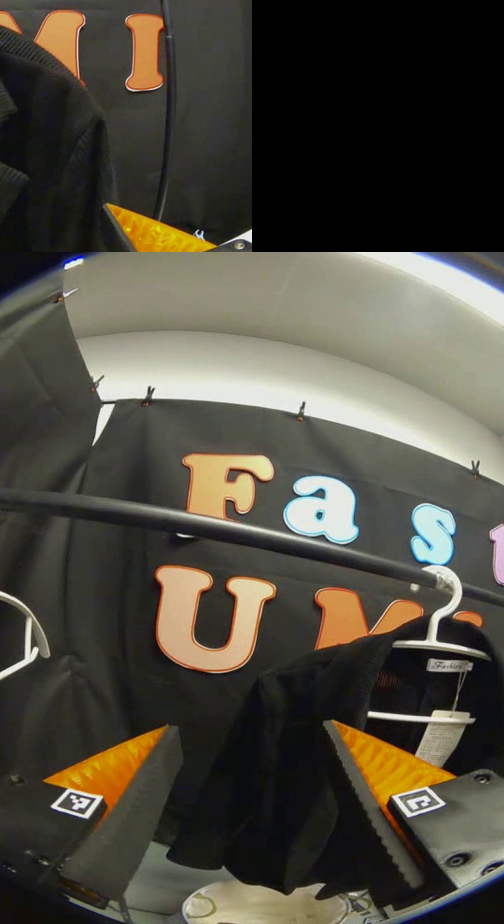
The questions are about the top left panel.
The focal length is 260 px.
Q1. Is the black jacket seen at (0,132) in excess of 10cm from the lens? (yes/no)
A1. Yes

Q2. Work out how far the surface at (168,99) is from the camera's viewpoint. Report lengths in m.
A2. Roughly 0.506m from the viewpoint.

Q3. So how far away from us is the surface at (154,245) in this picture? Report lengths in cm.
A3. About 11.2cm.

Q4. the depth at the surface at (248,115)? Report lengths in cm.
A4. It's about 127.0cm away.

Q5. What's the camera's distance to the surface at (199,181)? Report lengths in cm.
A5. I'd say 129.8cm.

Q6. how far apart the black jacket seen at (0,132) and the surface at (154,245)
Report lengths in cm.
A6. Around 15.0cm.

